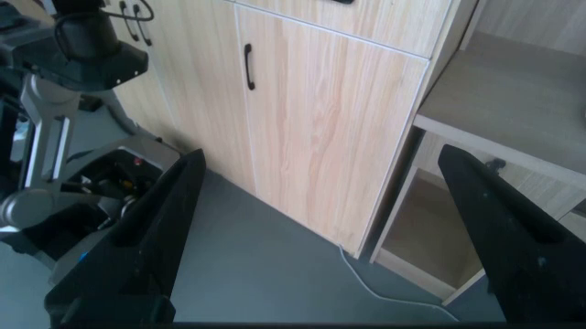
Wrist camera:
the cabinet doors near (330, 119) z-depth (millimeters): 711
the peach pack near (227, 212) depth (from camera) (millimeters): peach pack not visible
